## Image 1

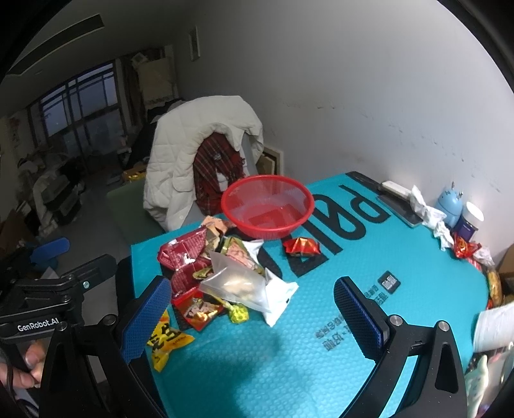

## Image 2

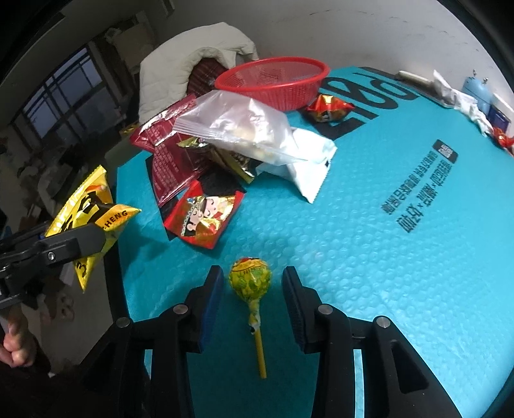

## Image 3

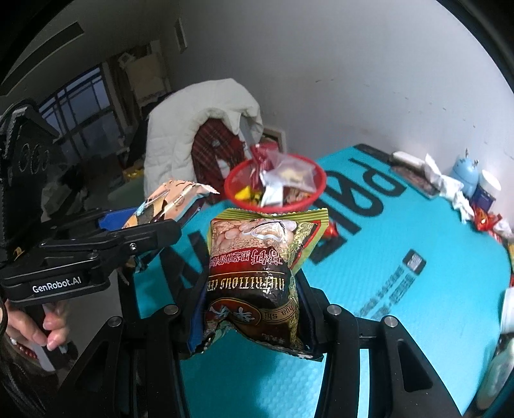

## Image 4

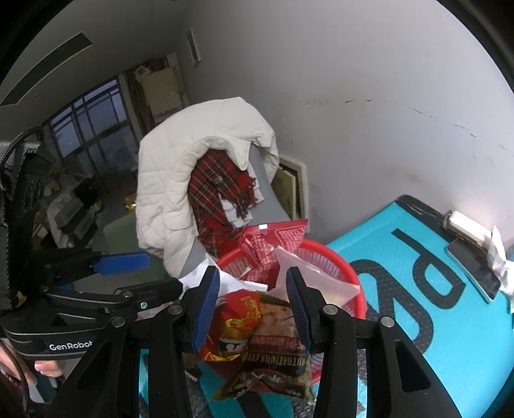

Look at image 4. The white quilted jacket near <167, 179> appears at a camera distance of 613 millimetres.
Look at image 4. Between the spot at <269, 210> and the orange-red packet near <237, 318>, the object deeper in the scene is the spot at <269, 210>.
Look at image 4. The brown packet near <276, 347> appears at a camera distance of 107 millimetres.
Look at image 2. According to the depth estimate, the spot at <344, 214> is 144 millimetres from the camera.
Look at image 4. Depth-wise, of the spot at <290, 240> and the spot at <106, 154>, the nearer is the spot at <290, 240>.
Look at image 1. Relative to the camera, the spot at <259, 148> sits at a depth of 961 millimetres.
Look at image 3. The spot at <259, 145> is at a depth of 353 millimetres.
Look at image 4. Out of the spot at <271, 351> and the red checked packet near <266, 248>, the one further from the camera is the red checked packet near <266, 248>.
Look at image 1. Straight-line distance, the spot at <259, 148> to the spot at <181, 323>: 889 millimetres.
